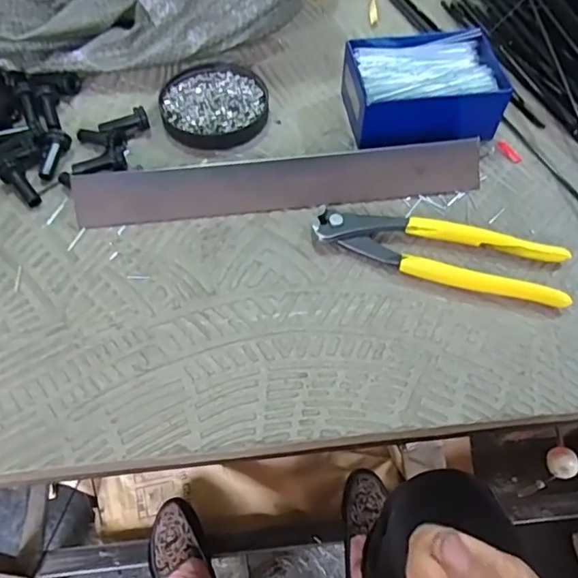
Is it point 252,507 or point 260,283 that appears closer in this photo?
point 260,283

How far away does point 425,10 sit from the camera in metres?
0.530

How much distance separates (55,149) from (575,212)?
1.248 feet

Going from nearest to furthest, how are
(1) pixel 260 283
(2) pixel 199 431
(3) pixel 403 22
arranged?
(2) pixel 199 431 → (1) pixel 260 283 → (3) pixel 403 22

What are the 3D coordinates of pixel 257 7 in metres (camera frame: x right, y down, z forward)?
(-0.025, -0.224, 0.433)

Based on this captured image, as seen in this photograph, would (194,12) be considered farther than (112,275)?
Yes

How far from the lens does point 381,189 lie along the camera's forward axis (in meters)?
0.392

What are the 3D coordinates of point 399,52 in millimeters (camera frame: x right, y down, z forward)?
(85, -182, 419)

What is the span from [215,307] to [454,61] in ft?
0.874

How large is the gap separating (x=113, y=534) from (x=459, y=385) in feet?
2.657

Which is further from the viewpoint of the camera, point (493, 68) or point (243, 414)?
point (493, 68)

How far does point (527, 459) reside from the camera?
106.7cm

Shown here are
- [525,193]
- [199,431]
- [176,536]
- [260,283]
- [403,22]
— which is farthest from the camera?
[176,536]

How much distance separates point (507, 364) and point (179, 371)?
192 millimetres

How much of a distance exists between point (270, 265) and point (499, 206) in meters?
0.171

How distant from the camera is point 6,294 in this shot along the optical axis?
1.133 feet

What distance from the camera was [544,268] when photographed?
0.360 metres

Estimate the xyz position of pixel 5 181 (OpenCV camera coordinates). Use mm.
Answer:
(-202, -77, 388)

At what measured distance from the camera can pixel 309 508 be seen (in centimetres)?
92.5

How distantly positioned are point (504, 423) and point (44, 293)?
288 millimetres

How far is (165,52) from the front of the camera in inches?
17.50

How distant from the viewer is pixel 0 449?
0.956 feet

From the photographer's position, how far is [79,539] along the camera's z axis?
102.5cm
